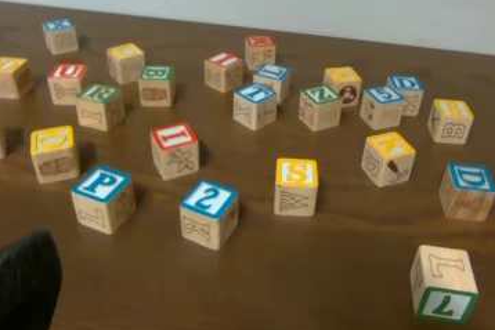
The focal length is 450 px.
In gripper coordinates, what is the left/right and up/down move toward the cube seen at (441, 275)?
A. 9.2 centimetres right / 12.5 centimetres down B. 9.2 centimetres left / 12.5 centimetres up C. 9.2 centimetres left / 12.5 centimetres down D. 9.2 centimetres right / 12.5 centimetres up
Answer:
A
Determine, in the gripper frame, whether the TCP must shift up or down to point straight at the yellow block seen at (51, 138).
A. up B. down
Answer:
B
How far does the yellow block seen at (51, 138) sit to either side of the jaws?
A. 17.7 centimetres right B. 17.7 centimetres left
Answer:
B
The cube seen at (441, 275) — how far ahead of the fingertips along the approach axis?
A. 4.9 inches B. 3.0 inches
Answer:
A
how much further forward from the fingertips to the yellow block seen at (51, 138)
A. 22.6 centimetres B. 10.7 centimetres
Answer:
A
